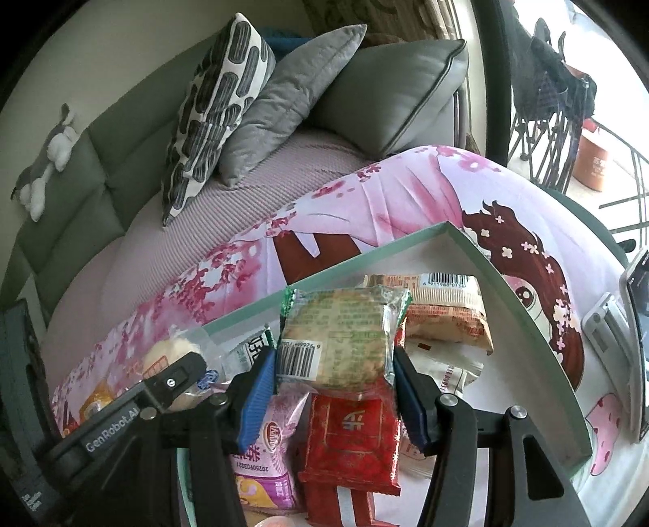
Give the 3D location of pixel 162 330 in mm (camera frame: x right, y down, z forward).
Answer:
(-218, 58, 270)

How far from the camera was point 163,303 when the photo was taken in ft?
0.98

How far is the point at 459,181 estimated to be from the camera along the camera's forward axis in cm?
26.1

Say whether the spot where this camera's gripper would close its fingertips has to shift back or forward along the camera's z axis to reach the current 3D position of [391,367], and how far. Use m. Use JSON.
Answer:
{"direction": "back", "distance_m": 0.030}

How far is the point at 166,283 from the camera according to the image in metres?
0.34

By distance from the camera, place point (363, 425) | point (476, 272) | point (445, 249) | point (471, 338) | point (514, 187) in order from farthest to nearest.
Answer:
point (514, 187) > point (445, 249) > point (476, 272) > point (471, 338) > point (363, 425)

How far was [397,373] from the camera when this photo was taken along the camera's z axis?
0.10 m

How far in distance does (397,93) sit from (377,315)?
383mm

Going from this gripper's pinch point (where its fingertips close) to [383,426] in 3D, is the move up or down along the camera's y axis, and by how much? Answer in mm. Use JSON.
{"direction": "down", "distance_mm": 40}

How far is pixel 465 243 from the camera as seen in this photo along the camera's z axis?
0.607 ft

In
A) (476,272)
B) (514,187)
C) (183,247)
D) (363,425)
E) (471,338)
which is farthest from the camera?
(183,247)

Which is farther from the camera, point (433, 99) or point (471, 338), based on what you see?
point (433, 99)

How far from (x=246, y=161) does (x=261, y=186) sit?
0.221 ft

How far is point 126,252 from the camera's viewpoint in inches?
18.37

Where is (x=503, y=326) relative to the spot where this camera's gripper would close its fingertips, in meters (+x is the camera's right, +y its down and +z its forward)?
(0.129, -0.006, 0.022)

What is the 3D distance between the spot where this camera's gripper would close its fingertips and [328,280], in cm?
9.3

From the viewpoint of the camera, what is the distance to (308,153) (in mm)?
400

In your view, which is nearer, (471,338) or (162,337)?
(471,338)

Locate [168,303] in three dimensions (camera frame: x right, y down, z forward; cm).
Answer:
(-22.2, 2.4, 29.4)

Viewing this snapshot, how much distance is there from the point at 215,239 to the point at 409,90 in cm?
39.2

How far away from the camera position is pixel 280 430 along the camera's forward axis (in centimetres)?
12.0

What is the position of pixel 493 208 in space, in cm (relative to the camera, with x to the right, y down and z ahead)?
(18.1, -8.5, 22.2)

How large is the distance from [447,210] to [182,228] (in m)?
0.42

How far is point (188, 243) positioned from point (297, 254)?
0.743ft

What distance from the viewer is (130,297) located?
358mm

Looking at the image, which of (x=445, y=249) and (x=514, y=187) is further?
(x=514, y=187)

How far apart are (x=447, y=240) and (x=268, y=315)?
0.17 meters
